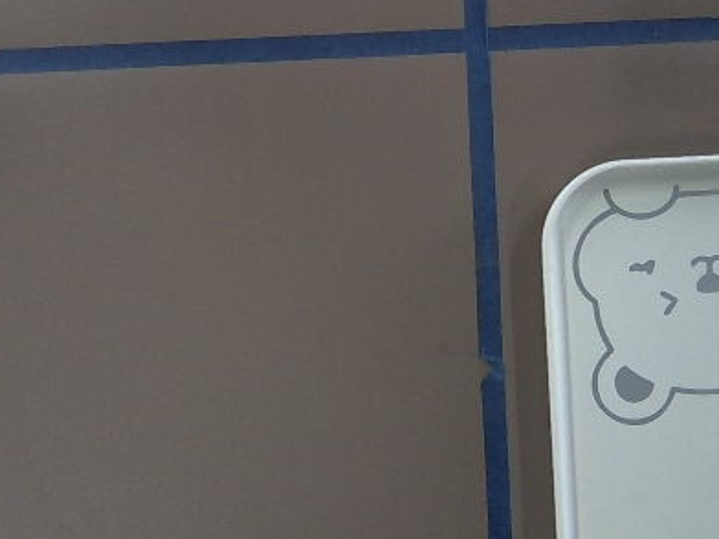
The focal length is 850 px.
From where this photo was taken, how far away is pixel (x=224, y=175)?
35.0 cm.

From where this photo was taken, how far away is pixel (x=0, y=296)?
35.6 cm.

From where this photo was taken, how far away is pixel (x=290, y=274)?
35.4 cm.

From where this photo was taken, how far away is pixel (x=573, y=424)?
35.6 cm.

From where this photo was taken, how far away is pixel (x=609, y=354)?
35.4 cm.

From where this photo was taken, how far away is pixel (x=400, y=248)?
35.3 cm.

